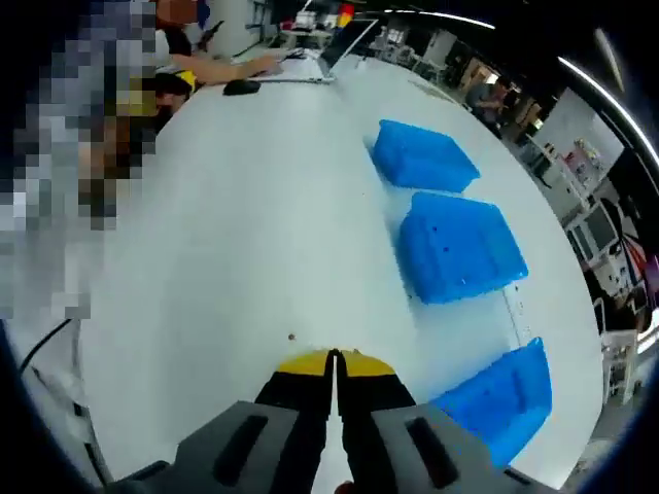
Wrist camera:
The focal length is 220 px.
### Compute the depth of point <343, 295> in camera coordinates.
8.4 inches

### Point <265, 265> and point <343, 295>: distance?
3.3 inches

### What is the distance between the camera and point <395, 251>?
10.0 inches

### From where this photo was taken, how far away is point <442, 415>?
1.9 inches

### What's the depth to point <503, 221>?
9.8 inches

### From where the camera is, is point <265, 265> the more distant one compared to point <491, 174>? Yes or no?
no

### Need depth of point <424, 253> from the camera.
8.5 inches

